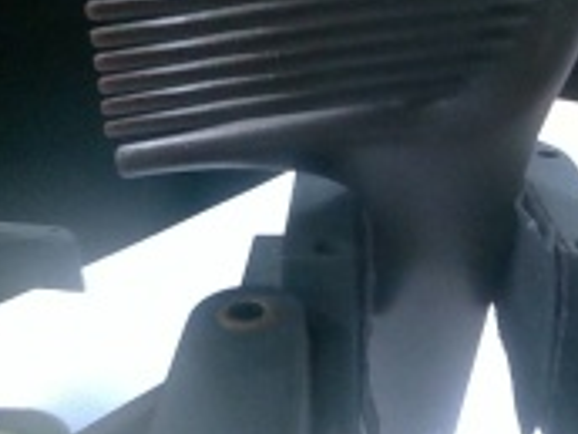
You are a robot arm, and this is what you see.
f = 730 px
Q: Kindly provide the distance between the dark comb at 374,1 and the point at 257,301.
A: 3.2cm
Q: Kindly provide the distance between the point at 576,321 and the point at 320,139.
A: 3.3cm
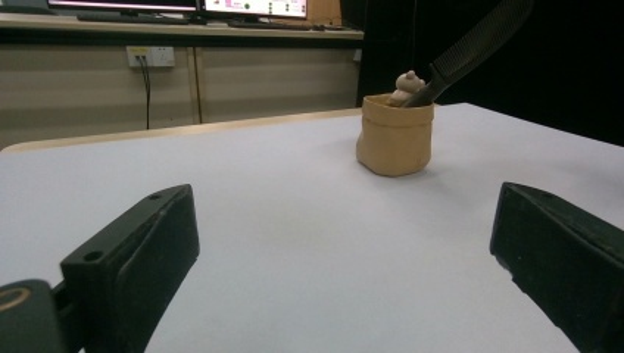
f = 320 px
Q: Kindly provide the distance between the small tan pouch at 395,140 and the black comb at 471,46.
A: 11.5cm
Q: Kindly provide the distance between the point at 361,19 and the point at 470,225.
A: 161.4cm
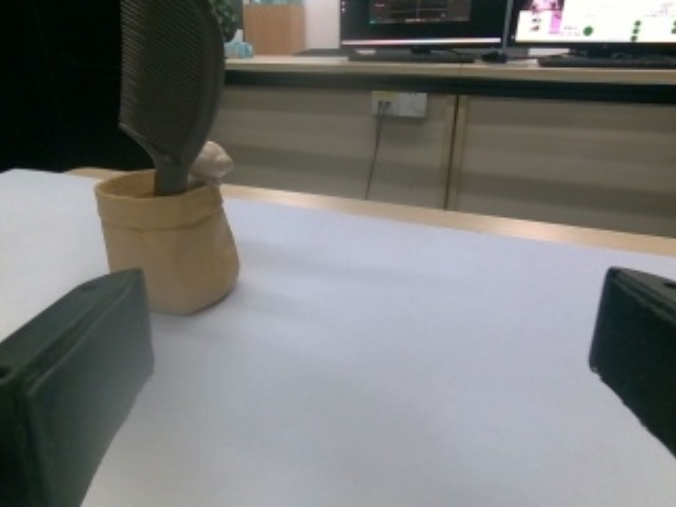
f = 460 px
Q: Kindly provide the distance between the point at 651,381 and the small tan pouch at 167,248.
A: 24.7cm
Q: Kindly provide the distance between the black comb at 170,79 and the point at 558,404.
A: 23.9cm
